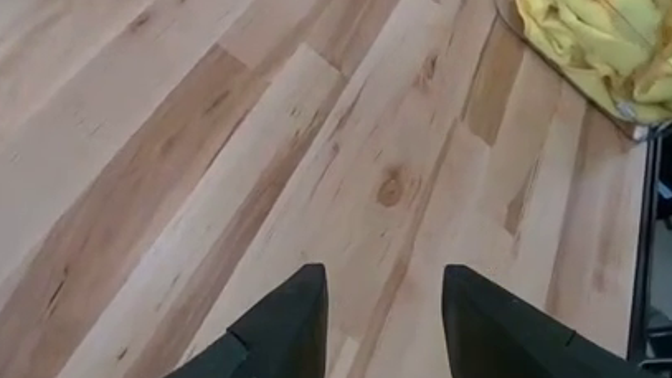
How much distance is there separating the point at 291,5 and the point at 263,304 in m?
0.347

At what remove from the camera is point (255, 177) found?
328 mm

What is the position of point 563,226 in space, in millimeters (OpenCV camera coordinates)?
(197, 33, 457)

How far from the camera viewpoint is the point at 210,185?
0.312 m

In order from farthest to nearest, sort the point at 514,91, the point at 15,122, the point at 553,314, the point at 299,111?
1. the point at 514,91
2. the point at 553,314
3. the point at 299,111
4. the point at 15,122

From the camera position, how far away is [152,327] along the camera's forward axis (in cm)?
26.8

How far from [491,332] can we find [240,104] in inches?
11.23

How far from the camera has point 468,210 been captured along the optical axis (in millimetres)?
408

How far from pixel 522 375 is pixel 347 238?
0.902 feet

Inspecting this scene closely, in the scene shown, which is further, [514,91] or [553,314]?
[514,91]

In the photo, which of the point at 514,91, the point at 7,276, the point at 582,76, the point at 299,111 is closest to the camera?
the point at 7,276

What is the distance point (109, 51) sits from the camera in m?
0.311

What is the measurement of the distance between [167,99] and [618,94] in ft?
1.486

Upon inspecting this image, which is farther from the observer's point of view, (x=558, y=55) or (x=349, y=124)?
(x=558, y=55)

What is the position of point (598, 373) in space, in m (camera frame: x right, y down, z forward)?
(0.032, 0.022, 0.064)

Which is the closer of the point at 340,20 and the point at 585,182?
the point at 340,20

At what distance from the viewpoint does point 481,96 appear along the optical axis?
467 millimetres

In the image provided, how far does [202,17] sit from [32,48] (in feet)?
0.345

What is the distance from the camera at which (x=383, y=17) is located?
442 millimetres

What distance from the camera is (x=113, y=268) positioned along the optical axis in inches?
10.61

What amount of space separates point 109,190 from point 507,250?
0.288 metres

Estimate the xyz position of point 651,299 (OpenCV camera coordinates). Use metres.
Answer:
(0.290, 0.102, 0.483)

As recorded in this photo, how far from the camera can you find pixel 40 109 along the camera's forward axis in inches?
11.03
